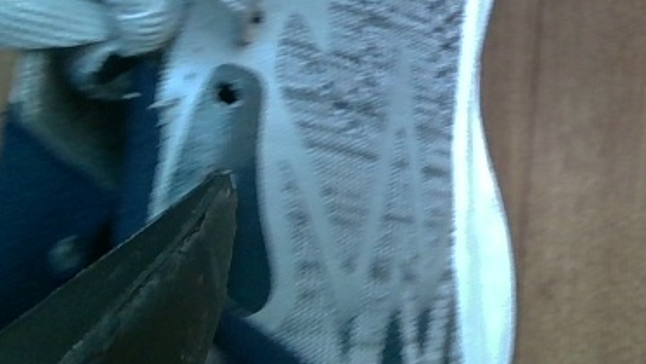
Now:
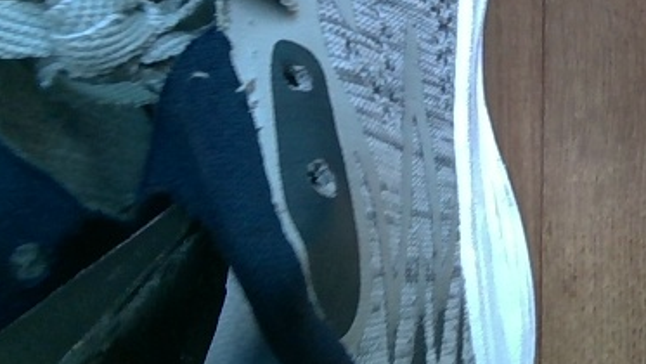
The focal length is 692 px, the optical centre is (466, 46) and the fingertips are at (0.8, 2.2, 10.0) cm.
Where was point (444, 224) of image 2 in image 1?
[430, 229]
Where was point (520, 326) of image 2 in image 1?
[500, 326]
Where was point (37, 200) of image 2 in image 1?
[76, 198]
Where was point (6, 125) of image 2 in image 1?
[51, 129]
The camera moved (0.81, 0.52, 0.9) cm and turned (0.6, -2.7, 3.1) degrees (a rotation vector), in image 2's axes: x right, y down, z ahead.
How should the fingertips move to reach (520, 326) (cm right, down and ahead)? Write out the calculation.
Match in image 1: (500, 326)
Lens distortion: small
Corrected for the turn = (500, 326) rotated by (-0.6, 2.7, -3.1) degrees = (548, 332)
Disparity in x = 548 − 520 = 28 px
Pixels from centre = 548 − 466 = 82 px
Depth = (focal length × move right − pixels from centre × move ahead) ÷ disparity = (692 × 0.81 − 82 × 0.9) ÷ 28 = (560.52 − 73.8) ÷ 28 = 486.72 ÷ 28 = 17.4 cm
Right of the camera = (x − centre x) × depth ÷ focal length = (520 − 466) × 17.4 ÷ 692 = 1.4 cm
Down from the camera = (y − centre y) × depth ÷ focal length = (326 − 46) × 17.4 ÷ 692 = 7.0 cm
Offset = (right, down, depth) − fingertips = (1.4, 7.0, 17.4) − (0.8, 2.2, 10.0) = (0.6, 4.8, 7.4) cm
If I closed now, would that point be between the fingertips? no
